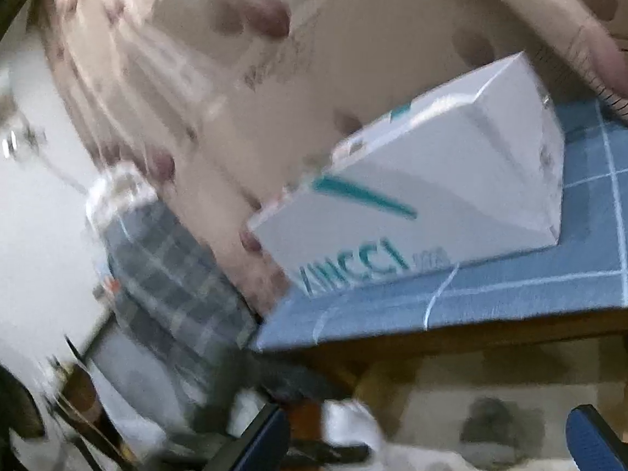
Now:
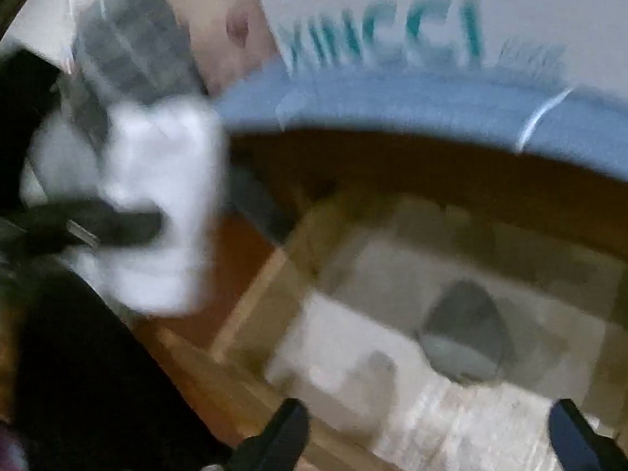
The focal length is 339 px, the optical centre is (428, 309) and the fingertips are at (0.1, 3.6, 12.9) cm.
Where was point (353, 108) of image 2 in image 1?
[350, 325]
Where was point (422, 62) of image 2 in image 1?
[380, 276]
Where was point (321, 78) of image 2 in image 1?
[328, 295]
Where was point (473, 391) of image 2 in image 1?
out of view
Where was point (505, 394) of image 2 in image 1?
[531, 467]
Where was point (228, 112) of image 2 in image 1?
[280, 336]
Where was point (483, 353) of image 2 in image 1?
[504, 444]
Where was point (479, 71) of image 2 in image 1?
[410, 273]
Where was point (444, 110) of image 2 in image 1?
[392, 316]
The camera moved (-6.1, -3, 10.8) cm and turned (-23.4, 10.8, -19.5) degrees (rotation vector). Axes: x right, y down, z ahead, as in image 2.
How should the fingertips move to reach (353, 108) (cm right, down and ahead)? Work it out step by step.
In image 1: (350, 325)
Lens distortion: too large to triangulate
Estimated depth ~ 13.3 cm
Right of the camera ~ -3.4 cm
Down from the camera ~ -9.2 cm
From the fingertips = (right, down, depth) - fingertips = (-3.4, -9.2, 13.3) - (0.1, 3.6, 12.9) = (-3.5, -12.8, 0.4) cm
Between the fingers? no
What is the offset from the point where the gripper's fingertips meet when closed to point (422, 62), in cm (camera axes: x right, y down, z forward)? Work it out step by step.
In image 1: (380, 276)
Lens distortion: significant, but it mostly cancels in the depth
Without the rotation = (380, 276) rotated by (23.4, -10.8, 19.5) degrees = (344, 88)
Parallax in x = 344 - 422 = -78 px
Pixels from centre = 344 - 428 = -84 px
Depth = (focal length * move right - pixels from centre * move ahead) / parallax = (339 * (-6.1) - (-84) * 10.8) / (-78) = (-2067.9 - (-907.2)) / (-78) = -1160.7 / (-78) = 14.9 cm
Right of the camera ~ -0.3 cm
Down from the camera ~ -13.5 cm
From the fingertips = (right, down, depth) - fingertips = (-0.3, -13.5, 14.9) - (0.1, 3.6, 12.9) = (-0.4, -17.1, 2.0) cm
Between the fingers? no
